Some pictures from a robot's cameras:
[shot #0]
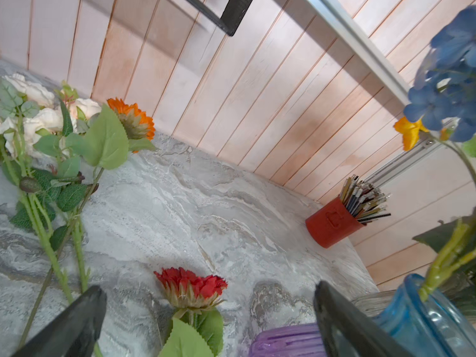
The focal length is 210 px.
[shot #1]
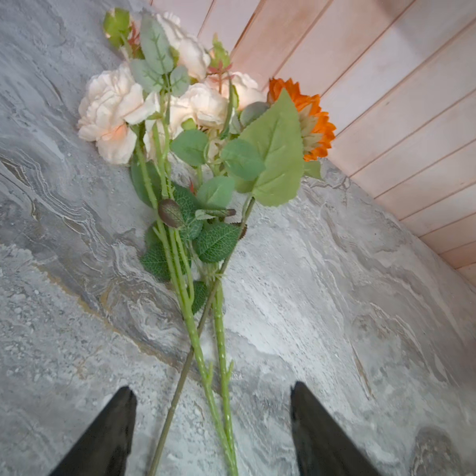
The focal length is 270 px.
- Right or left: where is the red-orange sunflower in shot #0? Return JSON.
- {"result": "left"}
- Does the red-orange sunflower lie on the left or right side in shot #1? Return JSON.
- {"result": "right"}
